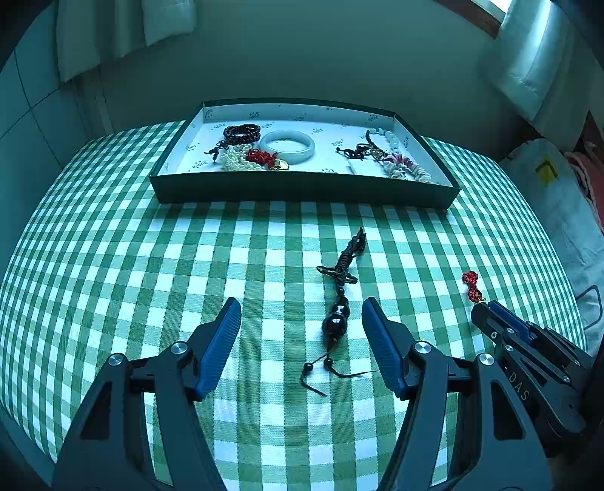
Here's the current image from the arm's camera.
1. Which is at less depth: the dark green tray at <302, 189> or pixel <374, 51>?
dark green tray at <302, 189>
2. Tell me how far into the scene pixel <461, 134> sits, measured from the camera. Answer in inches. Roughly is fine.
23
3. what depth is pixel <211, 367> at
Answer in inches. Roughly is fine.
3
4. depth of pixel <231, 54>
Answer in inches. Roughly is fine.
16
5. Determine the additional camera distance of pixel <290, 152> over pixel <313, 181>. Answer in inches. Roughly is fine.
2
